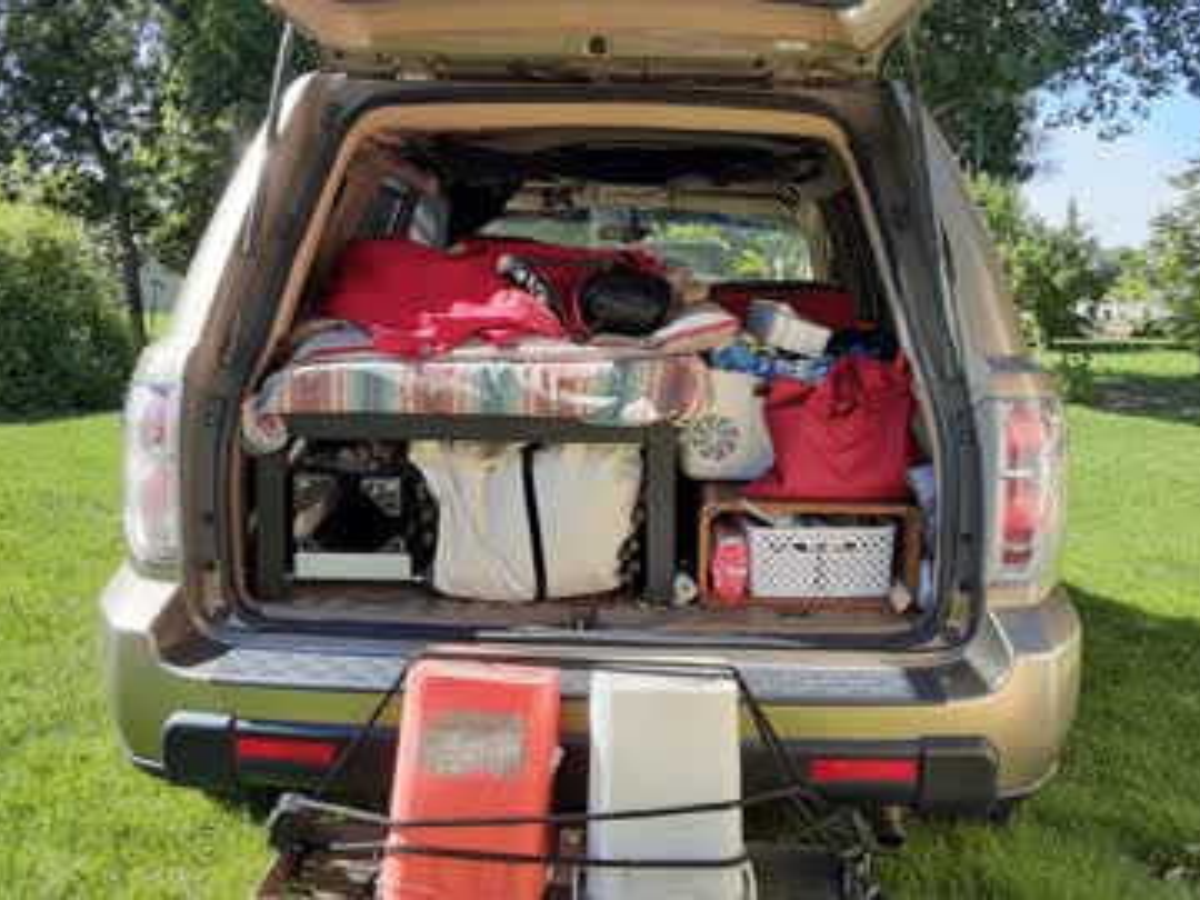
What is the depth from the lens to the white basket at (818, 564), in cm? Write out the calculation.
Edge pixels: (749, 560), (893, 562)
Real span across the view: about 30.7 cm
Apparent span = sqrt((893 - 749)^2 + (562 - 560)^2) = 144 px
Focal length: about 1310 px
Depth = focal length * real span / apparent span = 1310 * 30.7 / 144 = 279.3 cm
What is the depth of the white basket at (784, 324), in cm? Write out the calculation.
Edge pixels: (746, 313), (828, 344)
Real span across the view: about 21.2 cm
Apparent span = sqrt((828 - 746)^2 + (344 - 313)^2) = 88 px
Depth = focal length * real span / apparent span = 1310 * 21.2 / 88 = 315.6 cm
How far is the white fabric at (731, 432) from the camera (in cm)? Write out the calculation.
Edge pixels: (726, 370), (726, 481)
Real span across the view: about 24.8 cm
Apparent span = 481 - 370 = 111 px
Depth = focal length * real span / apparent span = 1310 * 24.8 / 111 = 292.7 cm
